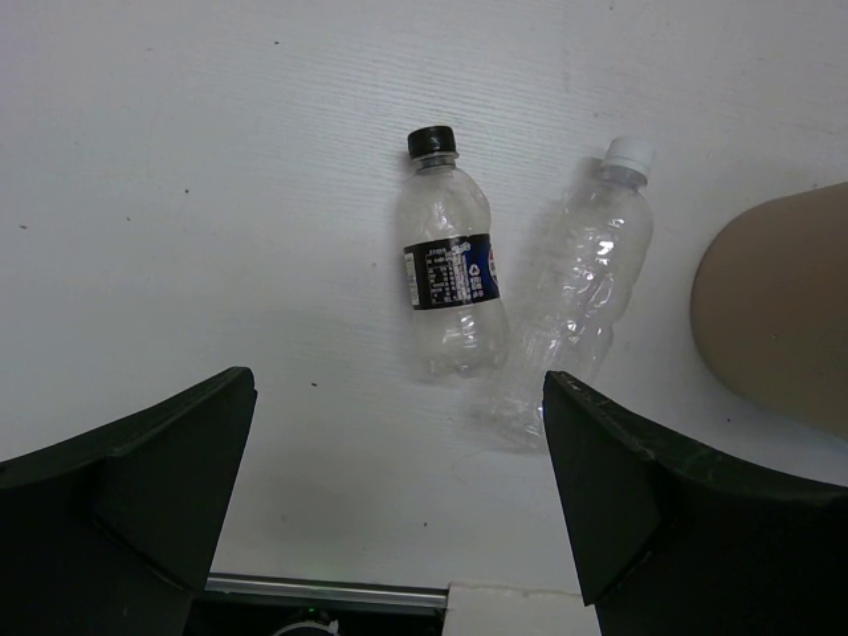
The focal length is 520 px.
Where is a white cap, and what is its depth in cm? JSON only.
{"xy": [631, 153], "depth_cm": 33.0}
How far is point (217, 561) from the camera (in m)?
0.38
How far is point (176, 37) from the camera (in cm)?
33.6
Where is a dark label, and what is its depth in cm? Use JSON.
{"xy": [448, 270], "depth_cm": 31.1}
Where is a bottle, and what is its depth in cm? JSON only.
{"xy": [443, 208], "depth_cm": 31.4}
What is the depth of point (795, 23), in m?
0.37
